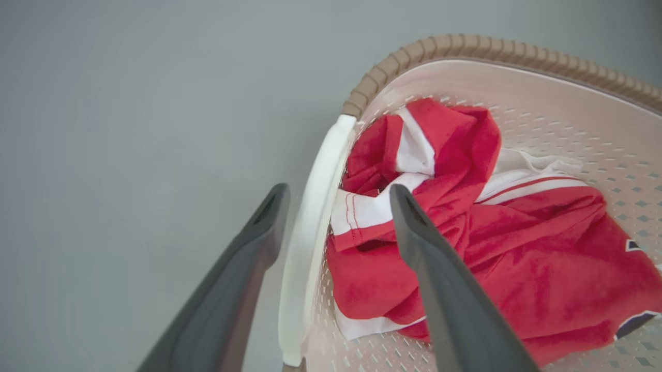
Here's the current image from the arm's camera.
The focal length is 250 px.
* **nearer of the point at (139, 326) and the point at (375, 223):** The point at (375, 223).
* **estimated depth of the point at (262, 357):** 0.225 m.
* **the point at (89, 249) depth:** 0.214 m.
